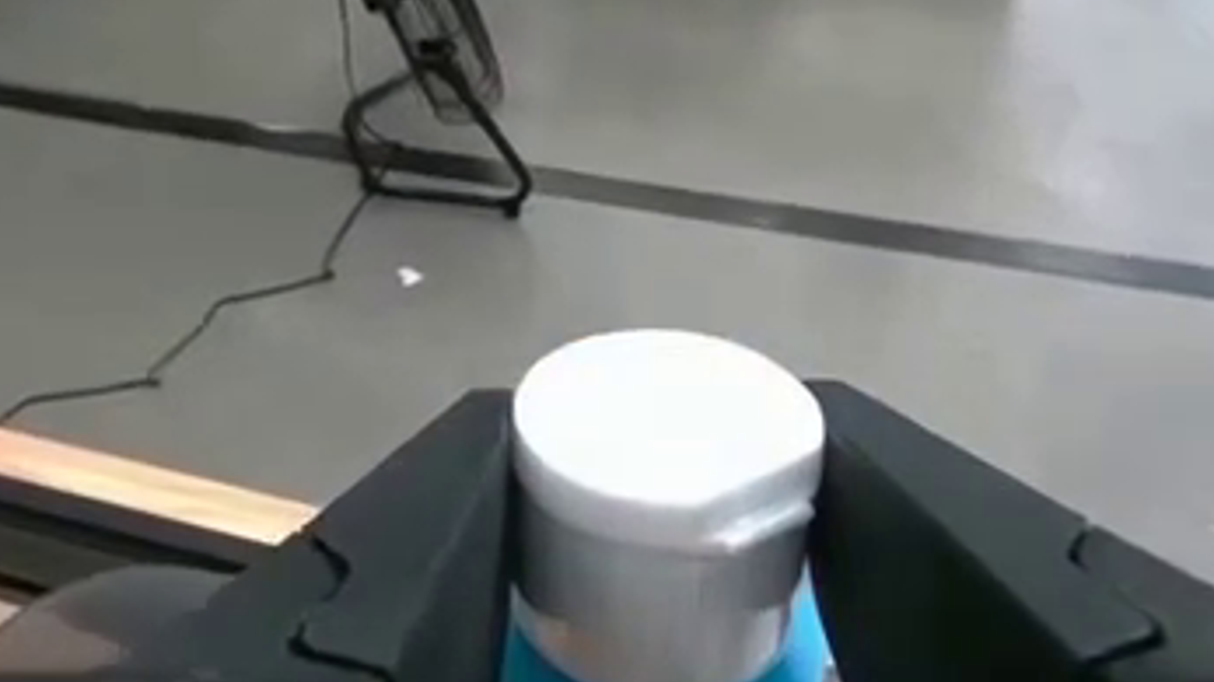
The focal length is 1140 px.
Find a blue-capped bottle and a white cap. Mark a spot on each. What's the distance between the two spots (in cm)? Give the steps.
Blue-capped bottle: pixel (662, 655), depth ~ 9.2 cm
White cap: pixel (662, 421), depth ~ 9.9 cm
Gap across the image ~ 1.8 cm
Depth gap = 9.9 - 9.2 = 0.7 cm
Total distance = sqrt(gap across the image**2 + depth gap**2) = sqrt(1.8**2 + 0.7**2) = 1.9 cm
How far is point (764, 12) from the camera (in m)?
2.262
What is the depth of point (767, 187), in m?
1.798
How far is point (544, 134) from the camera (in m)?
1.936
